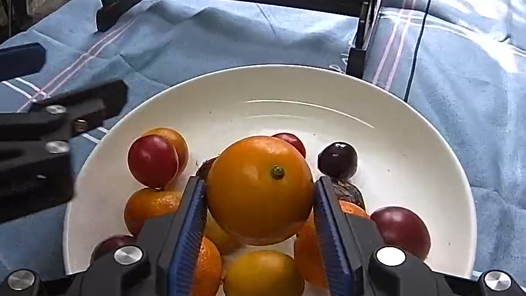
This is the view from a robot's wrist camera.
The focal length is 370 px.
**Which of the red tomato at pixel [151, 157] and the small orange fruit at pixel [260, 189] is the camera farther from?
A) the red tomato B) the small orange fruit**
A)

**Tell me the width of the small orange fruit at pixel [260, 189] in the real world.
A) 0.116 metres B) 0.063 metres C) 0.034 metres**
C)

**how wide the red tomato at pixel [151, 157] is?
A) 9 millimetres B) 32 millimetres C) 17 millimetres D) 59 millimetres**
B)

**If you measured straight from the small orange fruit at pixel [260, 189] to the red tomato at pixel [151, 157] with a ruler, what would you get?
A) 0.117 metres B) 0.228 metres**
A)

